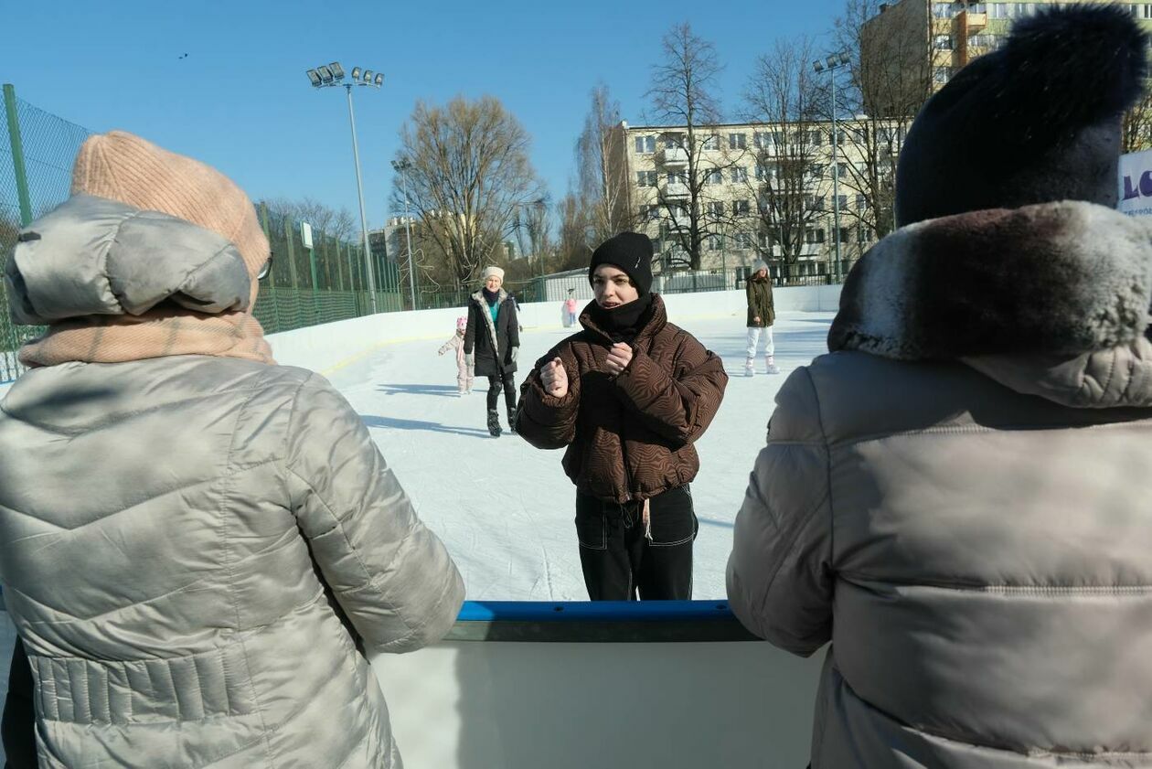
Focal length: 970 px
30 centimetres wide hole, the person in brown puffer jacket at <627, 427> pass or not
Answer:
nope
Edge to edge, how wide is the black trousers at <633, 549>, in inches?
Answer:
I'd estimate 14.6 inches.
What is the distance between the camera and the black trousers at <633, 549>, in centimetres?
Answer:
Roughly 324.1 centimetres.
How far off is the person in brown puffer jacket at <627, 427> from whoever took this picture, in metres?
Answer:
Looks like 3.220 metres.
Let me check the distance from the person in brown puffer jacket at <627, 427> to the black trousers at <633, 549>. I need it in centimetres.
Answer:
roughly 40.9 centimetres
